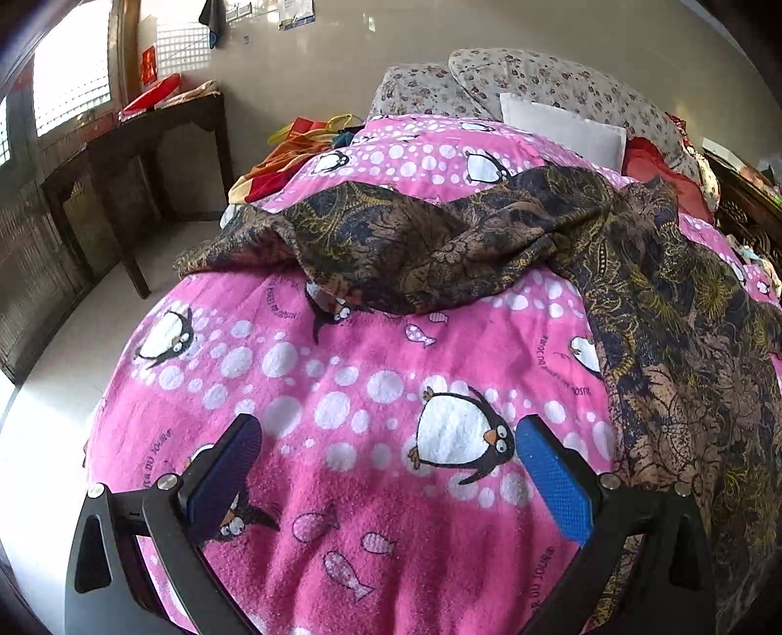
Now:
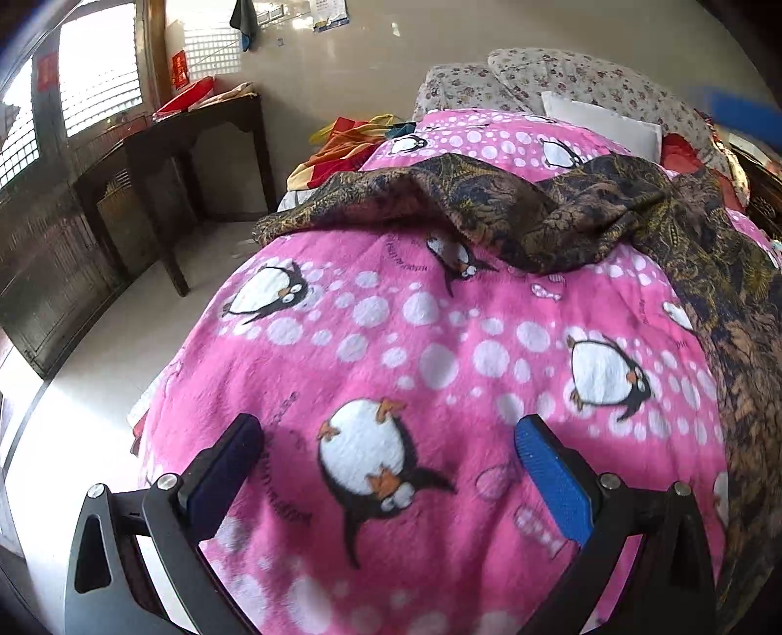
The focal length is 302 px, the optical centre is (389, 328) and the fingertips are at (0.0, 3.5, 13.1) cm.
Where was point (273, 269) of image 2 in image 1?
[173, 314]
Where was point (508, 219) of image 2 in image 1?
[376, 263]
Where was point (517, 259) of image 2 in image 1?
[383, 305]
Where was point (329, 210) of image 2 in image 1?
[218, 256]
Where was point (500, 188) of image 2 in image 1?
[386, 221]
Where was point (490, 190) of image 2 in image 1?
[375, 224]
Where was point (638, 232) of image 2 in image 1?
[558, 255]
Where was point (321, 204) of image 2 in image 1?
[213, 250]
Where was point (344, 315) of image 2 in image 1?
[214, 366]
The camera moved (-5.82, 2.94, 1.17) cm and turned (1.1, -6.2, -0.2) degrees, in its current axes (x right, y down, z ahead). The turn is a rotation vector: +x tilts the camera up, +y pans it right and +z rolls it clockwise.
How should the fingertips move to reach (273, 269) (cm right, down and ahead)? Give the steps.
In image 1: (173, 314)
Lens distortion: too large to triangulate
Depth ~ 17.3 cm
Right of the camera ~ -7.1 cm
Down from the camera ~ -3.6 cm
From the fingertips = (right, down, depth) - fingertips = (-7.1, -3.6, 17.3) - (0.0, 3.5, 13.1) = (-7.1, -7.1, 4.2) cm
Between the fingers? no
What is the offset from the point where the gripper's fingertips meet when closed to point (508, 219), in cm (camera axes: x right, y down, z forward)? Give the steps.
In image 1: (376, 263)
Lens distortion: too large to triangulate
Depth ~ 16.1 cm
Right of the camera ~ 7.1 cm
Down from the camera ~ -6.5 cm
From the fingertips = (right, down, depth) - fingertips = (7.1, -6.5, 16.1) - (0.0, 3.5, 13.1) = (7.1, -10.0, 3.0) cm
Between the fingers? no
